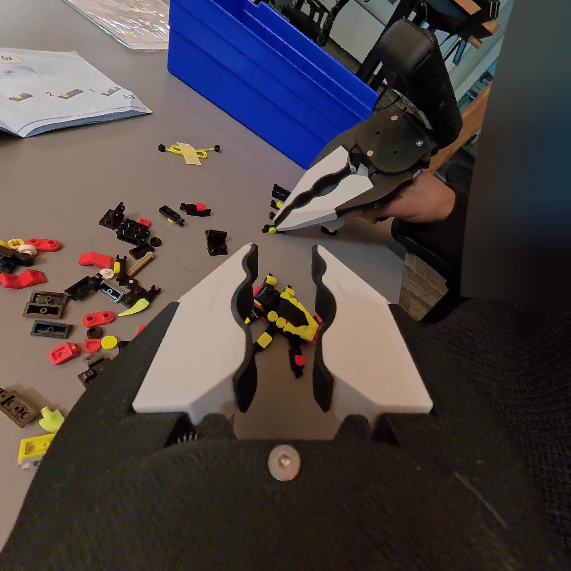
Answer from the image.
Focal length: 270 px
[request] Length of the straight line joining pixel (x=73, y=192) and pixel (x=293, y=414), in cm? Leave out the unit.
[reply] 23.1
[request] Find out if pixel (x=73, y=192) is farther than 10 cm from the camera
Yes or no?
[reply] Yes
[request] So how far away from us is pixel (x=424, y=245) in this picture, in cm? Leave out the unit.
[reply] 35.2
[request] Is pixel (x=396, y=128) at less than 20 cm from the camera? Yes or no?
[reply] No
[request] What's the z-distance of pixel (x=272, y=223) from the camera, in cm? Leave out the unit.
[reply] 29.9
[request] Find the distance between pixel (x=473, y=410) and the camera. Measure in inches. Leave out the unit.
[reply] 2.5
